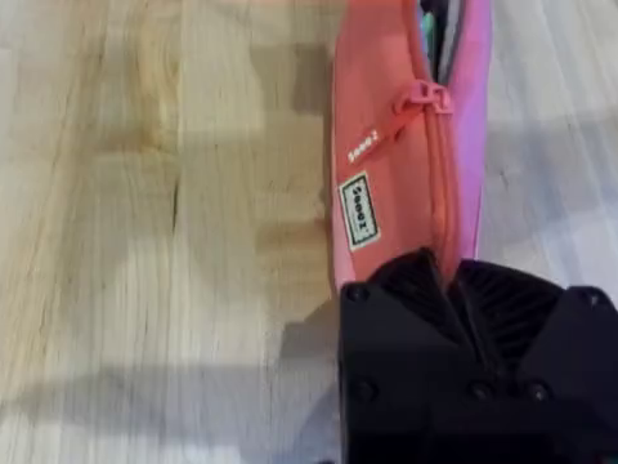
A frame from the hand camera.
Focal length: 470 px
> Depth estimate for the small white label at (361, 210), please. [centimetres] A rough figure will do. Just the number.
22
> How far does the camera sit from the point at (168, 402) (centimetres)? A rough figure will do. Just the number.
23
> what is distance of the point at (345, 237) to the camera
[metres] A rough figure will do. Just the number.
0.22
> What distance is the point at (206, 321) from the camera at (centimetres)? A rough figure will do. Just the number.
25
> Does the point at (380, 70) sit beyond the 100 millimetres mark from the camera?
Yes.
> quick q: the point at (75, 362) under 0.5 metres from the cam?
Yes.
